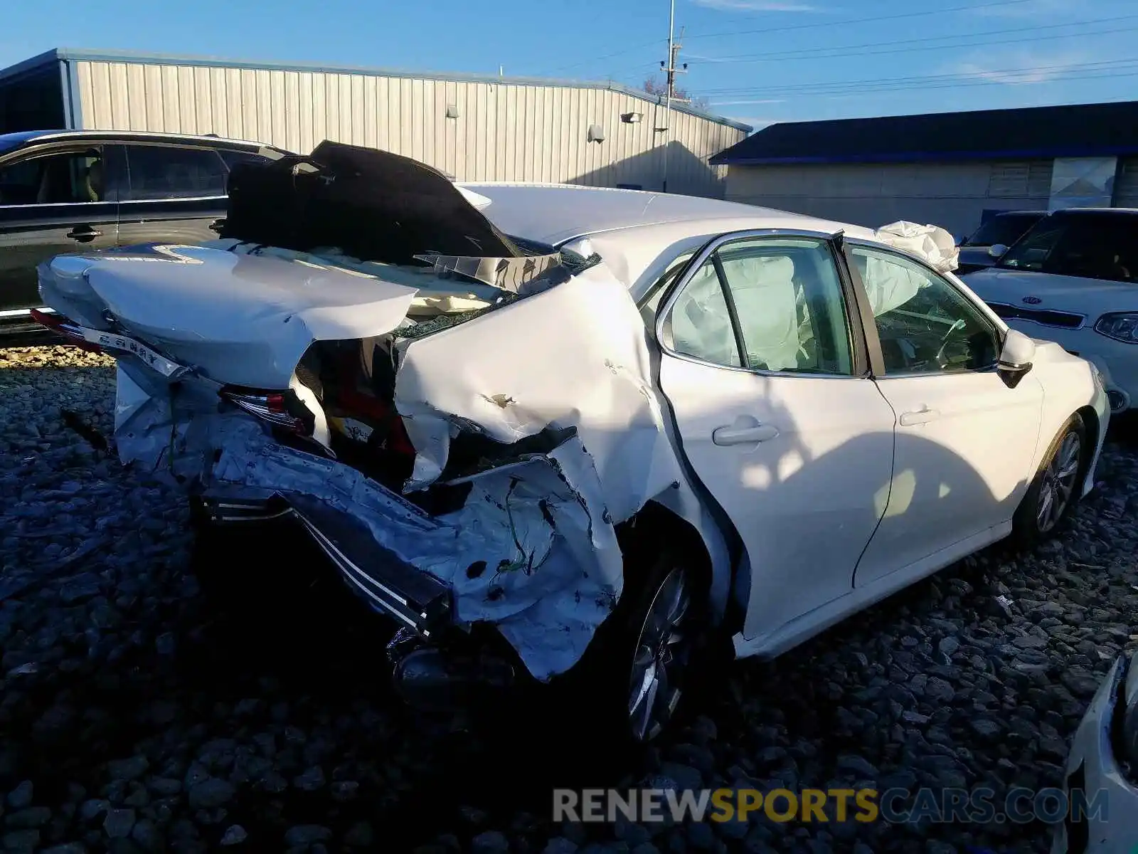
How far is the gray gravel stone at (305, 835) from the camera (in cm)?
255.3
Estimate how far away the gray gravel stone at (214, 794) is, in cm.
269.5
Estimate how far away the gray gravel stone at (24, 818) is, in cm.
256.4
